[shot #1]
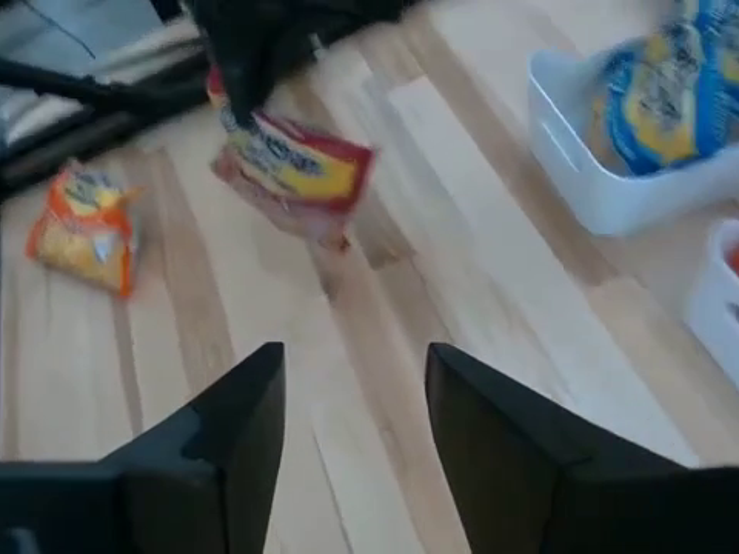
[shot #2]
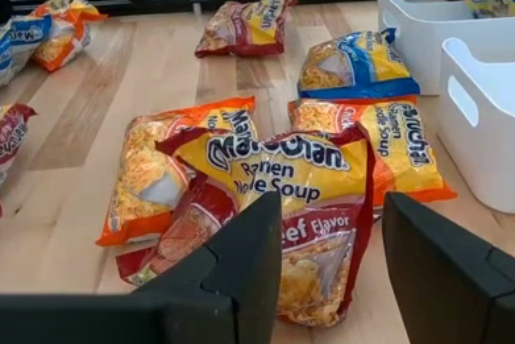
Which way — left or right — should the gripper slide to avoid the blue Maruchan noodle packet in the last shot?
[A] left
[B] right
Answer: A
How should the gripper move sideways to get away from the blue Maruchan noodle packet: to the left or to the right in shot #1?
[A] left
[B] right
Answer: A
